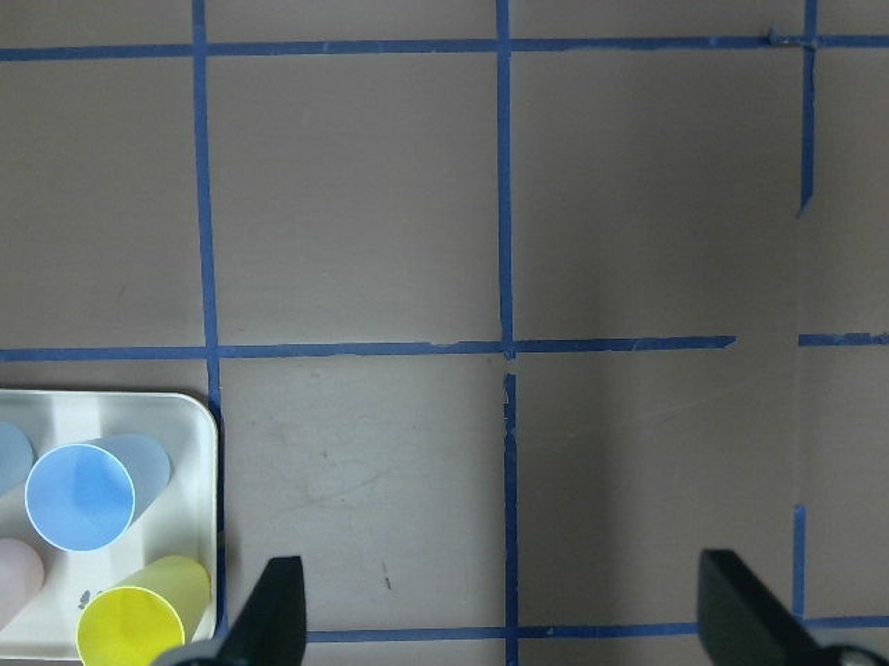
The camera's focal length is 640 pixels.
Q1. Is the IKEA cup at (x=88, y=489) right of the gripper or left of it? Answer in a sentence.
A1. The side of the gripper that the IKEA cup at (x=88, y=489) is on is the left.

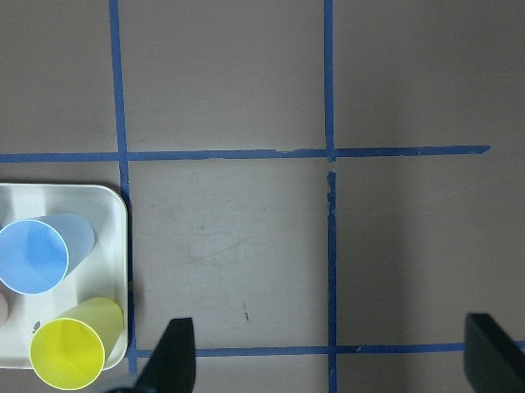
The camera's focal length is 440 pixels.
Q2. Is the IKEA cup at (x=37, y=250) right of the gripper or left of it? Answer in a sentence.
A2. The side of the gripper that the IKEA cup at (x=37, y=250) is on is the left.

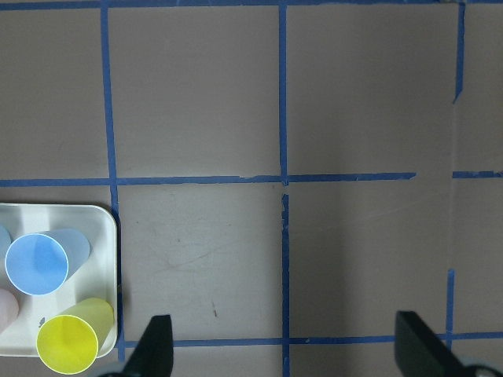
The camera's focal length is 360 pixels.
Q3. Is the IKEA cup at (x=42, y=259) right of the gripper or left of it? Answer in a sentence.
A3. The side of the gripper that the IKEA cup at (x=42, y=259) is on is the left.

